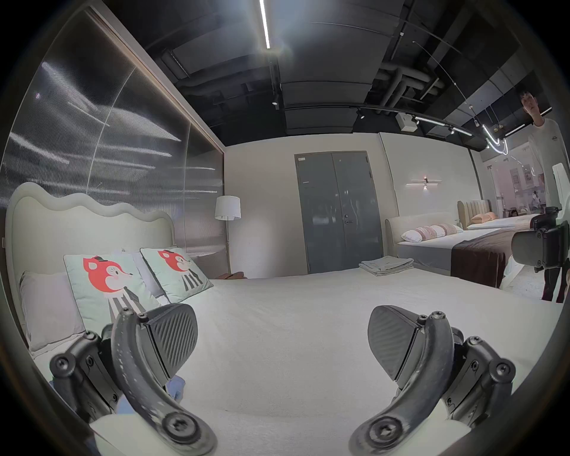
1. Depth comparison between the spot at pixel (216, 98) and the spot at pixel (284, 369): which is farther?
The spot at pixel (216, 98), by depth.
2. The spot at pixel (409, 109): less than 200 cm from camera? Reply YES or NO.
NO
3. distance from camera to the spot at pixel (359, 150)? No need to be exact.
Around 290 cm.
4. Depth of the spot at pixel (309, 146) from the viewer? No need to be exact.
About 296 cm from the camera.
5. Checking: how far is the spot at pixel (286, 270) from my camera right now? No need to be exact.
About 284 cm from the camera.
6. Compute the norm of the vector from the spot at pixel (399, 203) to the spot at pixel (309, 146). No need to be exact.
Somewhere around 205 cm.
